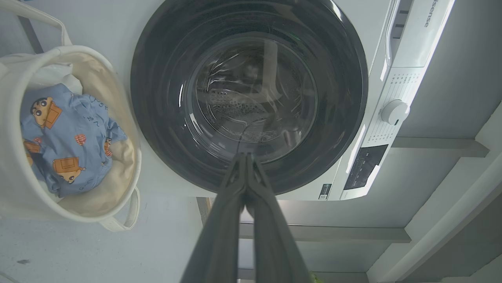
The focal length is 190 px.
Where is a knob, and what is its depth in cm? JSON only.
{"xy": [393, 112], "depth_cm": 41.3}
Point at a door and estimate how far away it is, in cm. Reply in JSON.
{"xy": [251, 94], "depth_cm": 46.5}
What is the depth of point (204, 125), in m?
0.500
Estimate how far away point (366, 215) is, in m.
1.964
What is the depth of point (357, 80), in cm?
37.0
